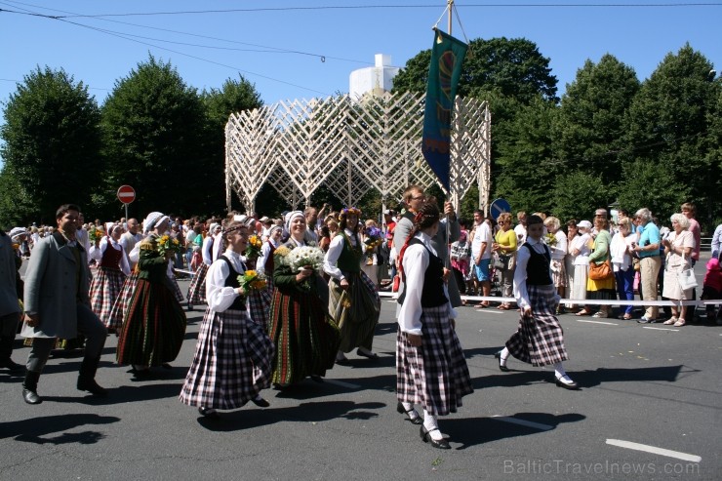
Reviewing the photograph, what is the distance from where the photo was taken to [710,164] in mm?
34531

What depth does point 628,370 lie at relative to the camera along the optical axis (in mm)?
7773

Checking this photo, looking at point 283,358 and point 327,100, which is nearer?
point 283,358

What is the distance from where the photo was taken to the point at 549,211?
39.8m

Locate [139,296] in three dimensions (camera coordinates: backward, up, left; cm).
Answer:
(-770, -62, 247)

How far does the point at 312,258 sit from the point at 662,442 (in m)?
3.38

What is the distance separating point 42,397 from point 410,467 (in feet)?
13.3

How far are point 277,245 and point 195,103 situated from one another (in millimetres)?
29764

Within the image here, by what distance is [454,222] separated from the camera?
7965 mm

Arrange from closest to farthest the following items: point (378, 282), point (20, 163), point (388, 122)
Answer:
point (378, 282), point (388, 122), point (20, 163)

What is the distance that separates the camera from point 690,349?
8.93m

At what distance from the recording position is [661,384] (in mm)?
7055

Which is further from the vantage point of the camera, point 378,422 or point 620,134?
point 620,134

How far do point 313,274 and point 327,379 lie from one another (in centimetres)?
131

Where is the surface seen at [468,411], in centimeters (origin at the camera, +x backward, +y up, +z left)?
(-618, -153, -96)

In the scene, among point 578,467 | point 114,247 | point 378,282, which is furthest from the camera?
point 378,282

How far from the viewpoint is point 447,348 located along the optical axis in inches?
211

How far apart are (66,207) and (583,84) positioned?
3669cm

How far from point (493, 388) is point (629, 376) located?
164cm

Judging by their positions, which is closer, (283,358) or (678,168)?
(283,358)

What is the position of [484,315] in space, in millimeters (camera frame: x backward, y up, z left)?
(-12445, -1352, -2221)

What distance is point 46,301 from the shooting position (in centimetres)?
655

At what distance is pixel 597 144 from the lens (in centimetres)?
3800
